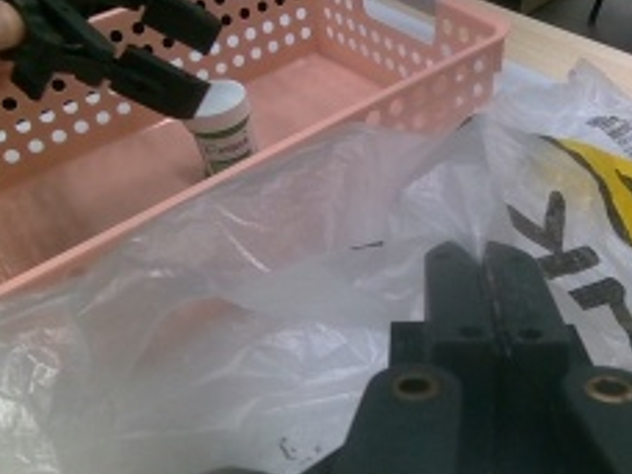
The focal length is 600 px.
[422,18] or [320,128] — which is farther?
[422,18]

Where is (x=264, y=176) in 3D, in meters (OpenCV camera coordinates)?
(-0.021, -0.026, 0.268)

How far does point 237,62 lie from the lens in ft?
1.562

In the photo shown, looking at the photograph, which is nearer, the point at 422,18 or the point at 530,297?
the point at 530,297

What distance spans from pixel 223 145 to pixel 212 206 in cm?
12.3

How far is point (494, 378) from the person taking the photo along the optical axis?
0.248ft

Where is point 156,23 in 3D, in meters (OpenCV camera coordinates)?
(-0.086, -0.119, 0.358)

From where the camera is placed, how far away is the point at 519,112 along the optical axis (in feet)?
1.192

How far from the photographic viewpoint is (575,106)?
0.356m

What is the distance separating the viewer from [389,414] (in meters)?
0.063

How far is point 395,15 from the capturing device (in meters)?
0.536

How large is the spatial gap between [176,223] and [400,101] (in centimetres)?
12.6

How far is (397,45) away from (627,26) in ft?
5.626

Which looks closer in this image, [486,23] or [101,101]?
[486,23]

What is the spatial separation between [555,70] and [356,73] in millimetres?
157

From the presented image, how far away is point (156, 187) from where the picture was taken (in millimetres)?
410

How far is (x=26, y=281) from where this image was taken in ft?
0.793
